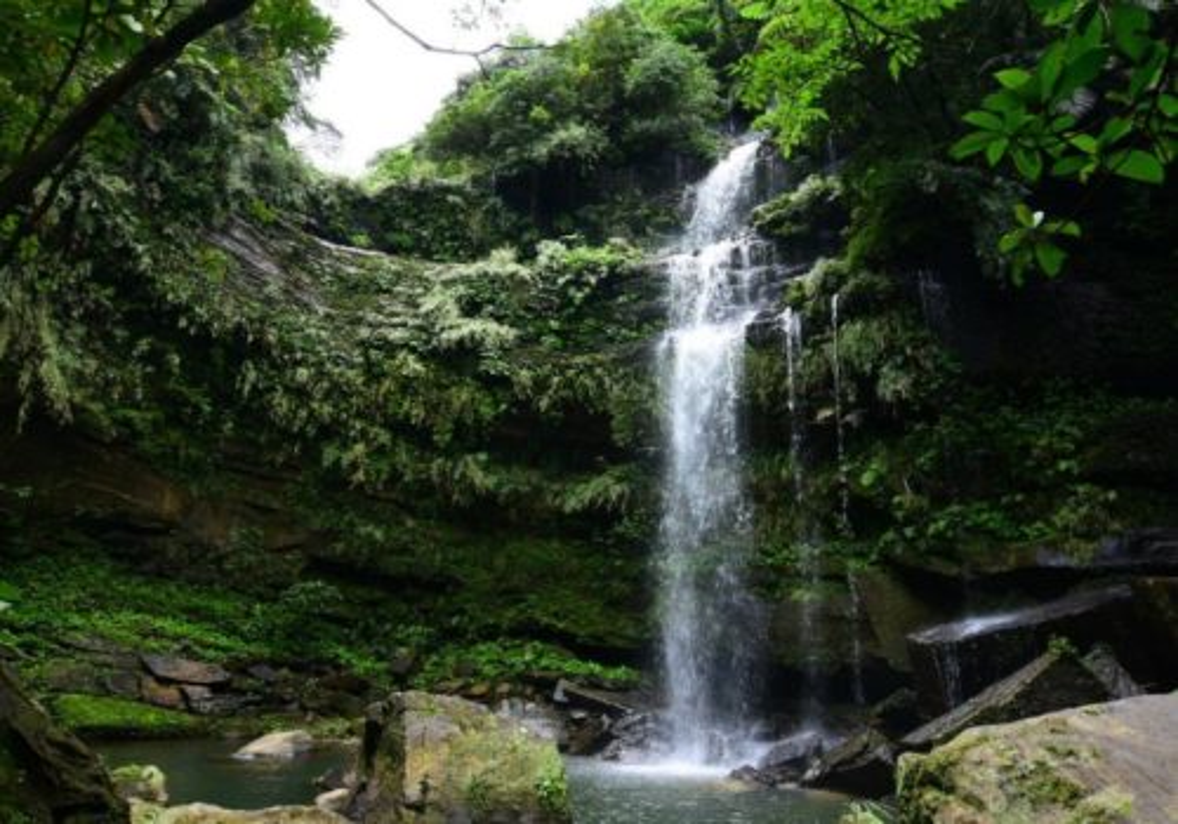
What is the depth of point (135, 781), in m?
6.18
